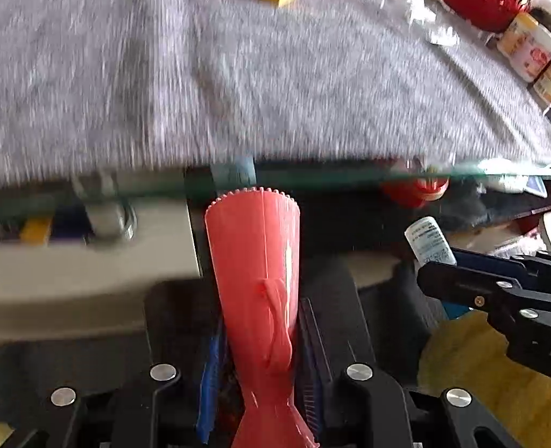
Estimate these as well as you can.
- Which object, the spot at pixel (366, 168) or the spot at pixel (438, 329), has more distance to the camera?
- The spot at pixel (438, 329) is the farther one.
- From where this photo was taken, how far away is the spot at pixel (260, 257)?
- Close to 10.6 centimeters.
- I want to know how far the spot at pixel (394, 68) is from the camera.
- Roughly 24.0 centimeters from the viewpoint.
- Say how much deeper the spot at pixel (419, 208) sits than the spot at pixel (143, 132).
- My estimate is 28.3 centimeters.
